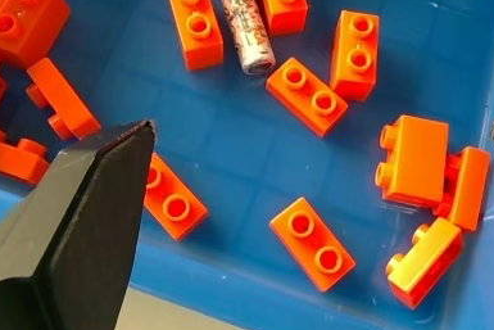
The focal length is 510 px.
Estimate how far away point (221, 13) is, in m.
0.206
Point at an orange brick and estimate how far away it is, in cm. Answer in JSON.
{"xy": [300, 229], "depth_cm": 17.1}
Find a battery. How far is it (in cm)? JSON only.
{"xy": [247, 26], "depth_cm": 19.2}
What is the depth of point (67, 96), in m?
0.172
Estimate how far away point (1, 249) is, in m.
0.062
